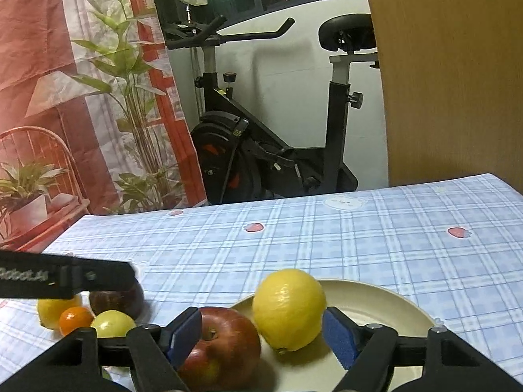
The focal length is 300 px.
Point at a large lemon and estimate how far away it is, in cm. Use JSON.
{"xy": [288, 309], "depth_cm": 19.6}
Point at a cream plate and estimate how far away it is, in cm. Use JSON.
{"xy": [382, 307], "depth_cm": 21.2}
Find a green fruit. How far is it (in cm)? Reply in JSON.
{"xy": [113, 325], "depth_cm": 22.0}
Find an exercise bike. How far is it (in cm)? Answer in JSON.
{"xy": [263, 147], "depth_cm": 88.5}
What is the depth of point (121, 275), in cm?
17.0
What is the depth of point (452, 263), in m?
0.256
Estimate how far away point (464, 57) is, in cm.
32.8
